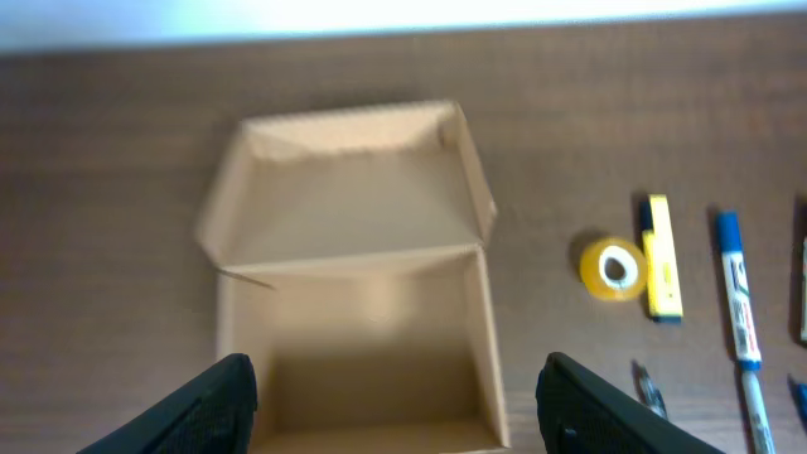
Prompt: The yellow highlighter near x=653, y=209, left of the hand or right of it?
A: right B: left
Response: A

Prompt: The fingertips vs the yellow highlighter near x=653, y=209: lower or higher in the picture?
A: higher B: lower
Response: B

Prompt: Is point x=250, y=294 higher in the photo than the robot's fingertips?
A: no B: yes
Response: B

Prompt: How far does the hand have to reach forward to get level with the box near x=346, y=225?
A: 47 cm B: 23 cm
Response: B

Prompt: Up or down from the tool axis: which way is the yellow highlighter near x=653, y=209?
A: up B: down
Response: B

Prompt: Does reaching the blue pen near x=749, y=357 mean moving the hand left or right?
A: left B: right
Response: B

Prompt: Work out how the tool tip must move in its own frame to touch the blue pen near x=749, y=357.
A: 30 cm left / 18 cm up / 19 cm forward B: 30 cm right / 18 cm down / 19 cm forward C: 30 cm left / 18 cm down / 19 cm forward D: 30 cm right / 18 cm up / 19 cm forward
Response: B

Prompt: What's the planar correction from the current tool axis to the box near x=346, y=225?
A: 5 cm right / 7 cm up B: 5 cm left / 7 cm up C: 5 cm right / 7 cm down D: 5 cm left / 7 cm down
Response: D

